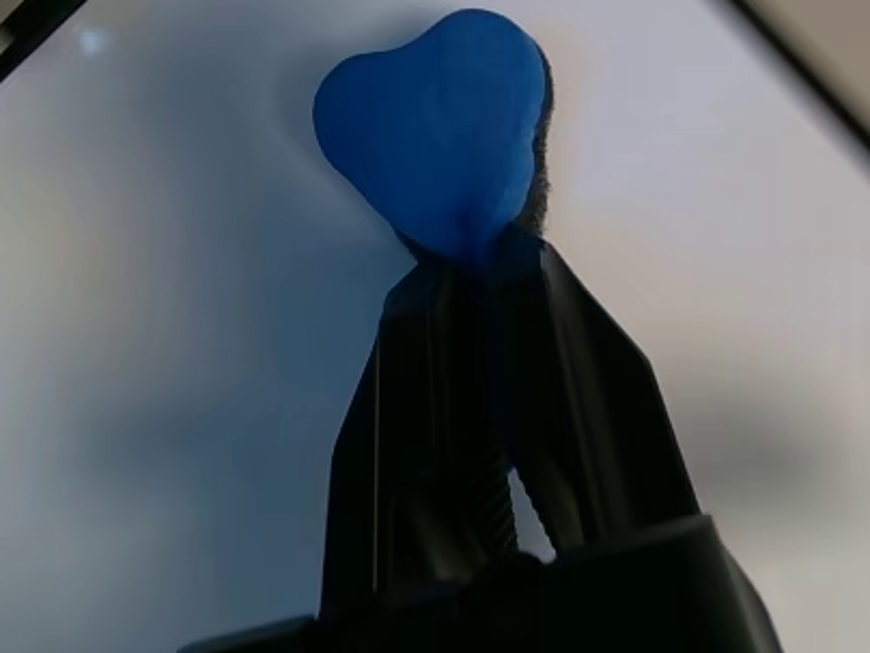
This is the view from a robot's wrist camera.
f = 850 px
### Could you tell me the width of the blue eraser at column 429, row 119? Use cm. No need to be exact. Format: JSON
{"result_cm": 4}

